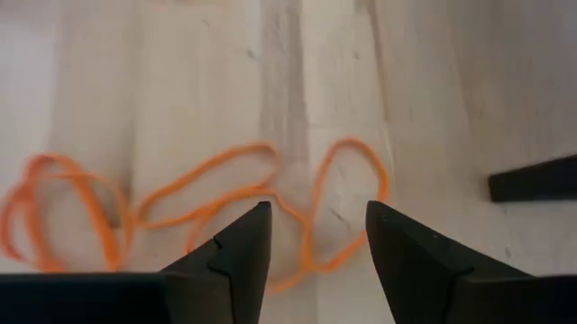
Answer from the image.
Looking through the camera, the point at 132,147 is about 0.166 meters away.
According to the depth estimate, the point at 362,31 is 0.185 meters from the camera.
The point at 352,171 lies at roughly 0.166 meters from the camera.
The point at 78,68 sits 0.175 meters from the camera.
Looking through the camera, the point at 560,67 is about 0.182 meters away.
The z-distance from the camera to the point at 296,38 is 0.183 meters.
